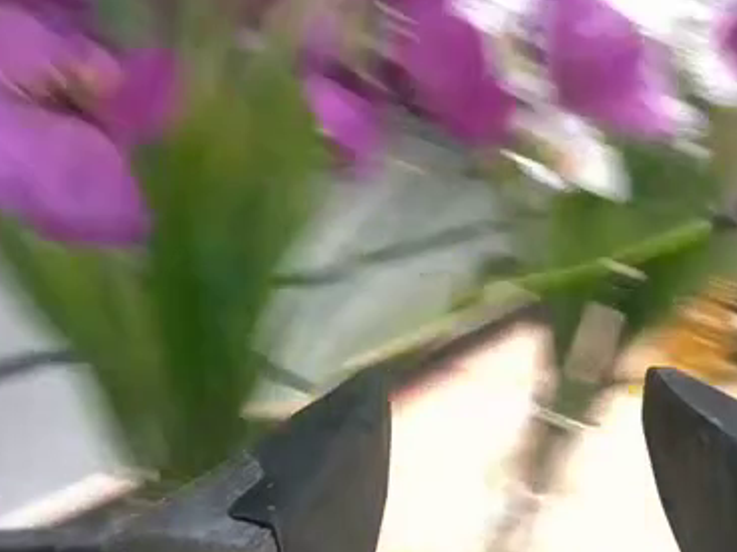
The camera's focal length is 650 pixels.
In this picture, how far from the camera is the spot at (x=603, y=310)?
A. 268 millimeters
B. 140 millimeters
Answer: A.
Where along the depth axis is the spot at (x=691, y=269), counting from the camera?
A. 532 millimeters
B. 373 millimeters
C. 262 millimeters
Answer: C.
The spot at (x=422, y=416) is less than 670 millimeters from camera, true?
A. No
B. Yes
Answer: B.
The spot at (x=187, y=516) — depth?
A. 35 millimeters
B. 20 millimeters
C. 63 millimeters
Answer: C.
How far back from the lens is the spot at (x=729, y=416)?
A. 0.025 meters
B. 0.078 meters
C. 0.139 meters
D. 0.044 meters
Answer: B.
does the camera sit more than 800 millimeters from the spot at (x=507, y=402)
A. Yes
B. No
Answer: B.
